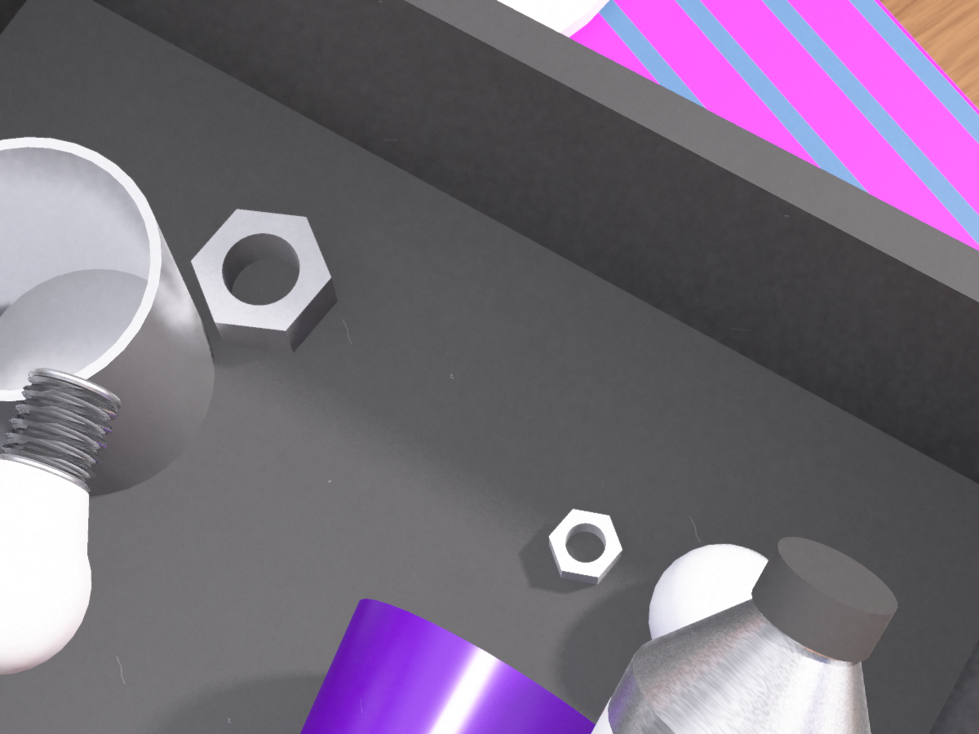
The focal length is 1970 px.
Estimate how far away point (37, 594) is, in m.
0.48
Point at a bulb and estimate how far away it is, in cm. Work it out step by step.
Pixel: (47, 514)
Edge pixels: (20, 670), (69, 373)
Size in the image = √((69 - 20)² + (670 - 373)²) = 301 px
Real size ≈ 7.5 cm
Distance from the camera = focal length · real size / size in the image = 1970 · 7.5 / 301 = 49.1 cm
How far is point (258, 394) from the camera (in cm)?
61.9
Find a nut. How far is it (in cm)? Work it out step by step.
Pixel: (248, 248)
Edge pixels: (235, 209), (294, 351)
Size in the image = √((294 - 235)² + (351 - 209)²) = 154 px
Real size ≈ 4.8 cm
Distance from the camera = focal length · real size / size in the image = 1970 · 4.8 / 154 = 61.4 cm
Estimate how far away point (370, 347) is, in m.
0.62
